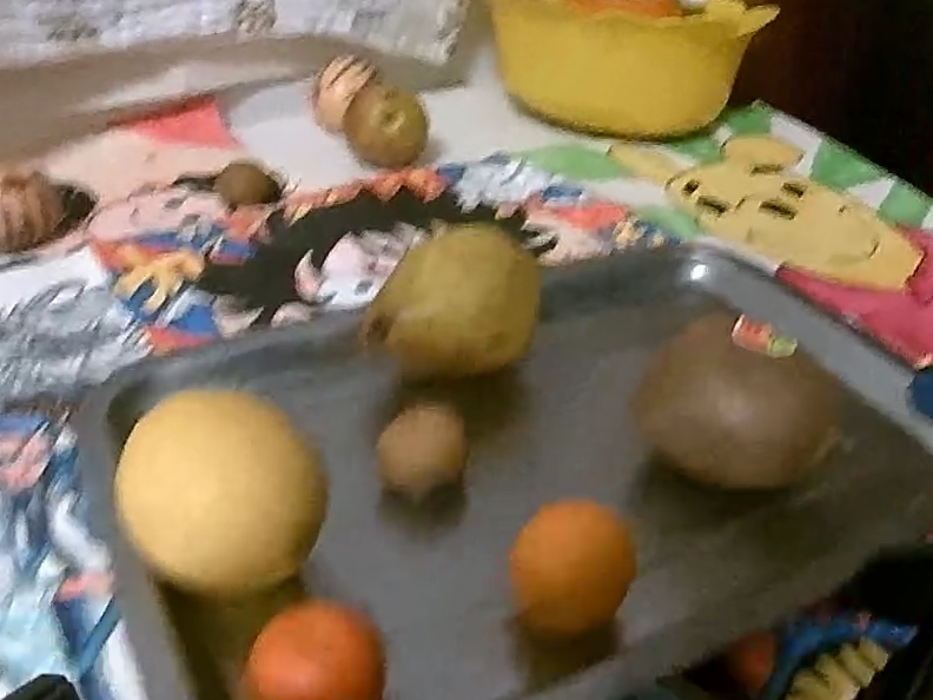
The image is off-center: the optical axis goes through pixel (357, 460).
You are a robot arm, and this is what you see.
**Question:** Identify the sticker and give its position relative to the camera as x, y, z in cm, using the axes x right, y down, z forward.
**Answer:** (12.8, -4.2, 25.4)

**Question:** What are the coordinates, in cm, of the pear in a camera-centered frame with axes x right, y down, z forward?
**Answer:** (3.4, -5.9, 29.7)

**Question:** Suppose the camera sits at the origin with axes x right, y down, z forward. Where, in cm, is the small kiwi?
**Answer:** (-6.2, -15.8, 45.9)

